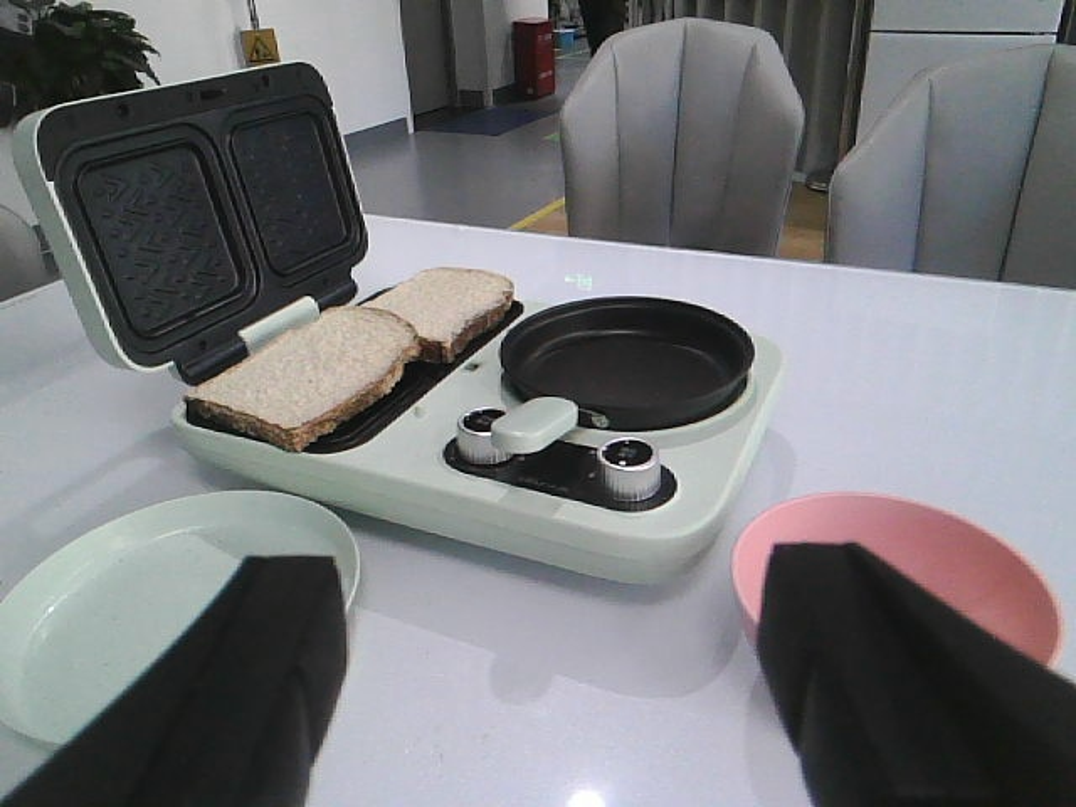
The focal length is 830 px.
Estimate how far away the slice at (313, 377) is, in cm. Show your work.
Real size: about 13.4 cm
Edge pixels: (232, 428), (405, 322)
Apparent size = sqrt((405 - 232)^2 + (428 - 322)^2) = 203 px
Distance = focal length * real size / apparent size = 830 * 13.4 / 203 = 54.8 cm
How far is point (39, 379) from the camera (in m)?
0.71
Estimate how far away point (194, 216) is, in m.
0.56
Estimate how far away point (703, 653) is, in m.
0.41
